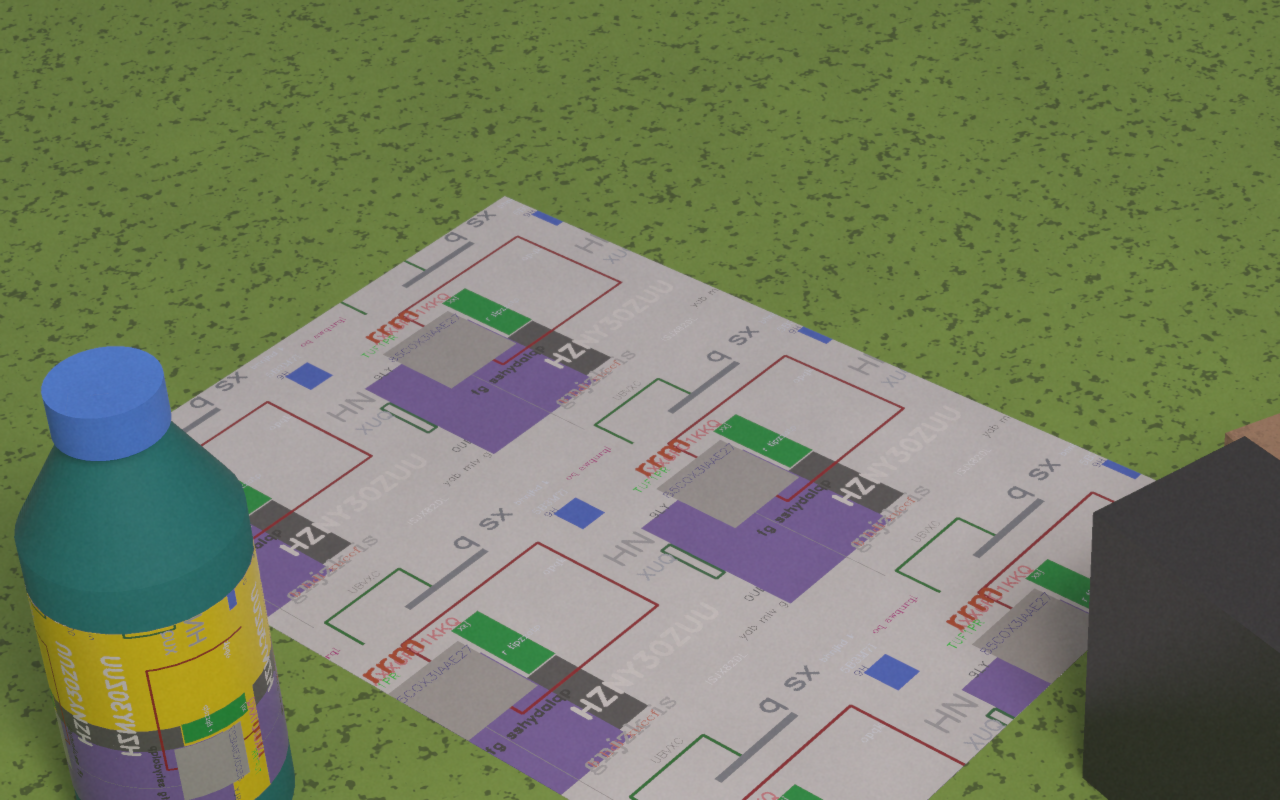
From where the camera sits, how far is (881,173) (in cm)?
104.4

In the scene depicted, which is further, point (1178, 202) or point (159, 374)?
point (1178, 202)

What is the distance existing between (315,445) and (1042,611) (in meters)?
0.238

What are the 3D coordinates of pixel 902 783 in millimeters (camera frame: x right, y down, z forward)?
(71, 103, 799)

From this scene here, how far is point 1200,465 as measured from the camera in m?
0.753

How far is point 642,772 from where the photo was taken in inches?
31.85

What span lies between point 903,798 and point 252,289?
1.076 ft

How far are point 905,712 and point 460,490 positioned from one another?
0.168m

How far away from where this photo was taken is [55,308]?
100.7 cm

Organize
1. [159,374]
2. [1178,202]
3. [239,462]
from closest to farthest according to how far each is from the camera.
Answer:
[159,374], [239,462], [1178,202]

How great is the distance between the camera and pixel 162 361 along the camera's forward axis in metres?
0.978

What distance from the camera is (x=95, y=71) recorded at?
1135 millimetres

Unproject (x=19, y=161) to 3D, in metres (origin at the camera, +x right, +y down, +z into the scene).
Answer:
(-0.227, -0.087, 1.085)

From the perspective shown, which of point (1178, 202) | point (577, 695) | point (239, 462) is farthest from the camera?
point (1178, 202)

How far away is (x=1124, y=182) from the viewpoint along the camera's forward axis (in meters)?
1.030

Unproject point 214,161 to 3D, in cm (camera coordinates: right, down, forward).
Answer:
(-15.4, -8.6, 107.7)

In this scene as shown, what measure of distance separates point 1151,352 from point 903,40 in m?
0.216

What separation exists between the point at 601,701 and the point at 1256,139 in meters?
0.359

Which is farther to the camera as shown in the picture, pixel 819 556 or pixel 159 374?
pixel 819 556

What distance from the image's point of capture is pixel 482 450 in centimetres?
92.9

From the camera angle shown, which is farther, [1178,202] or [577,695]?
[1178,202]

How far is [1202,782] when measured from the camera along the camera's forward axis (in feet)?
2.448

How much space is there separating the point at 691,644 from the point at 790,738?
1.92 inches
